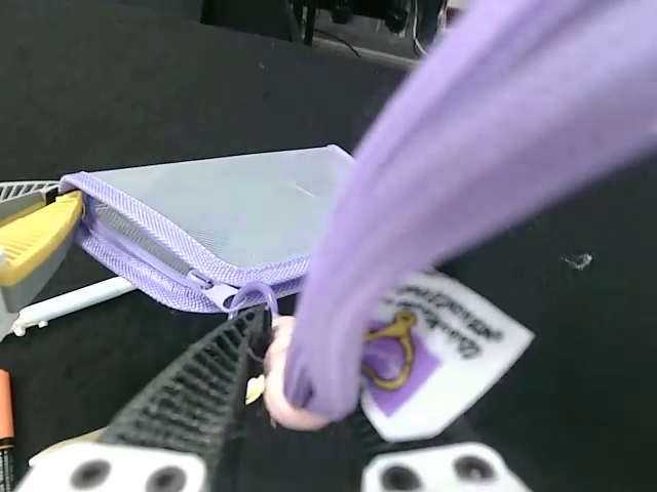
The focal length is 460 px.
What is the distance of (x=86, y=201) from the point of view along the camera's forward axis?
24.6 cm

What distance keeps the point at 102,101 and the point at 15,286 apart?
0.257 m

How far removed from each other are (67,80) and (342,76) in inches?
9.71

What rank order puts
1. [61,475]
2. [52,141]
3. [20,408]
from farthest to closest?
[52,141], [20,408], [61,475]

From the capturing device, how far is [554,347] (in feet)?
1.064

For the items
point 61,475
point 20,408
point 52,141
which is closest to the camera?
point 61,475

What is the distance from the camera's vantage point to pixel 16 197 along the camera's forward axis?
0.236 m

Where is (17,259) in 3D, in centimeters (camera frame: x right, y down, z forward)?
(-12.9, 0.8, 19.7)

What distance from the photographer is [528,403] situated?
306 mm

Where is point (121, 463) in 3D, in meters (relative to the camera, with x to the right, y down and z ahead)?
(-0.031, 0.035, 0.072)

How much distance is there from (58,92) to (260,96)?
17.3cm

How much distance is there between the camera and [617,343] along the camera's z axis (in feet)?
1.076

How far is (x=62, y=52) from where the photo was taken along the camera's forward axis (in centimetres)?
42.9

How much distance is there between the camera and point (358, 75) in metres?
0.446

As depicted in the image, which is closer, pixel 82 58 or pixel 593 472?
pixel 593 472

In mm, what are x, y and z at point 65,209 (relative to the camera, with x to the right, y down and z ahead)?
(-129, -15, 234)

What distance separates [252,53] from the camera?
448mm

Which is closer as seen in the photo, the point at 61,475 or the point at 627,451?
the point at 61,475

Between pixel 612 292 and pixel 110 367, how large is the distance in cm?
35.6

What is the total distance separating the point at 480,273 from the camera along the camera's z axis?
35.0 cm

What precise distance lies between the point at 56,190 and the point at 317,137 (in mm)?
215

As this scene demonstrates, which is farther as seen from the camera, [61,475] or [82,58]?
[82,58]

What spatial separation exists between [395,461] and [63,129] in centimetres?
40.4
